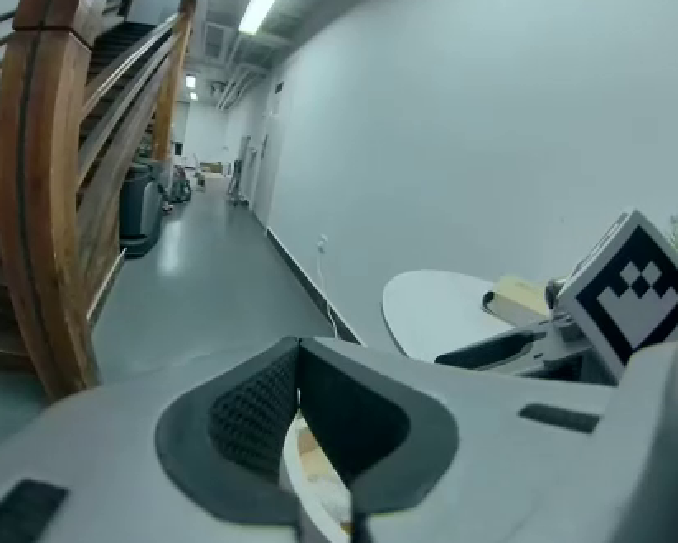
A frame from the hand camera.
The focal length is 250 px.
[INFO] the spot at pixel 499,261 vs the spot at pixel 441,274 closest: the spot at pixel 441,274
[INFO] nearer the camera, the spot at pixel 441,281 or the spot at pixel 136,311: the spot at pixel 441,281
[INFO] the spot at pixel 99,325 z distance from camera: 0.899 m
